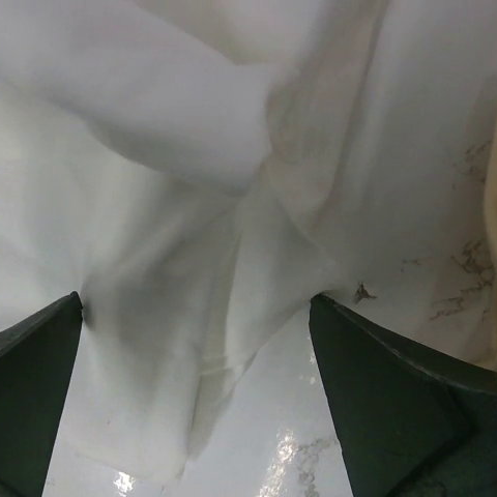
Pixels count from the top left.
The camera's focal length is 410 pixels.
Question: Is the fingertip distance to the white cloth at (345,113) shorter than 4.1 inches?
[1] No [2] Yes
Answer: 2

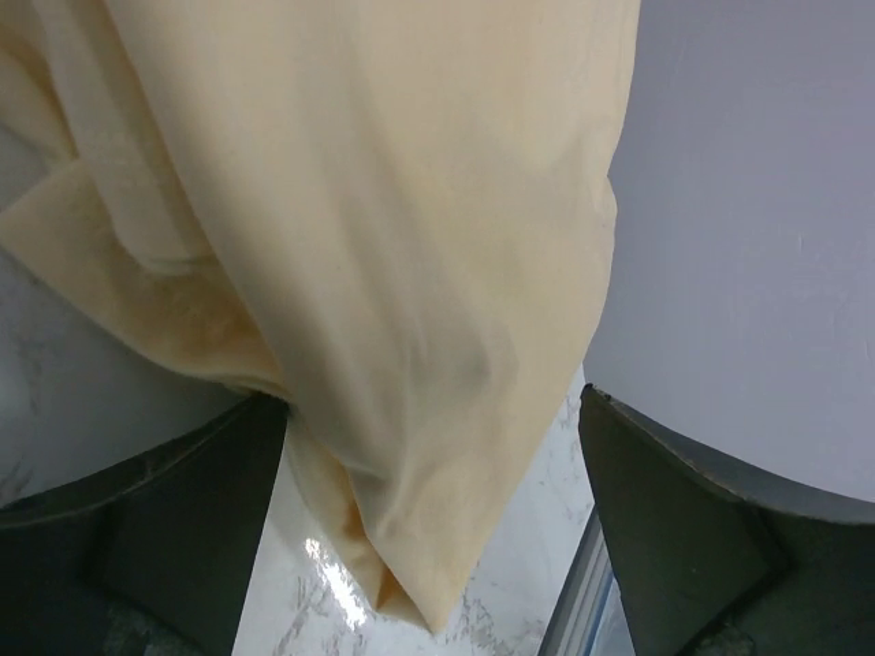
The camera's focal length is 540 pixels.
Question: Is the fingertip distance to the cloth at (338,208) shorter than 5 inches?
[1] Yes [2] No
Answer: 1

